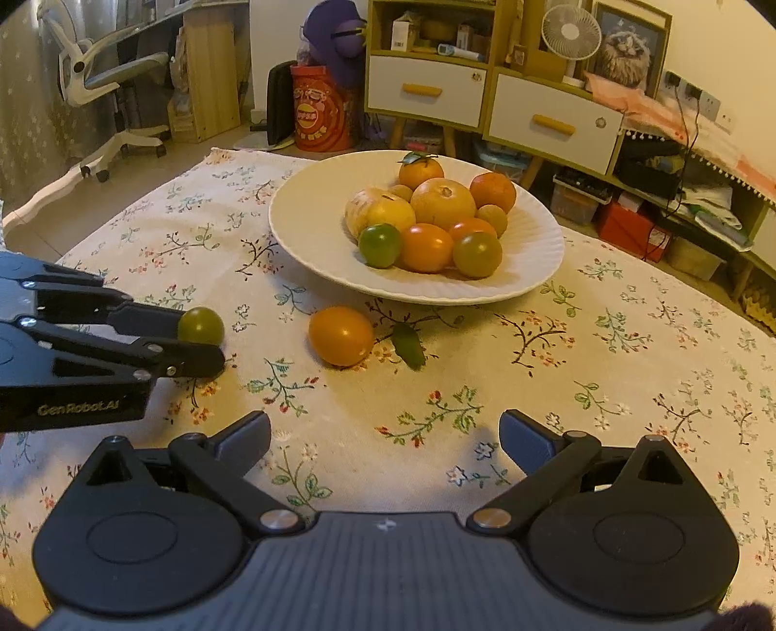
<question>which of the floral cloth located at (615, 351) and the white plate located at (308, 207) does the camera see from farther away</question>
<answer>The white plate lies farther out.</answer>
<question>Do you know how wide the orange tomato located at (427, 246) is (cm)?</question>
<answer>About 3.2 cm across.</answer>
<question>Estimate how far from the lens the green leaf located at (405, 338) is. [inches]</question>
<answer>The depth is 8.3 in.</answer>
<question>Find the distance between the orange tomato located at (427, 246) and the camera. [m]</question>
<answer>Maybe 0.222 m.</answer>
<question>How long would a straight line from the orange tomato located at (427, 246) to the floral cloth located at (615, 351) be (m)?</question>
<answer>roughly 0.145 m</answer>
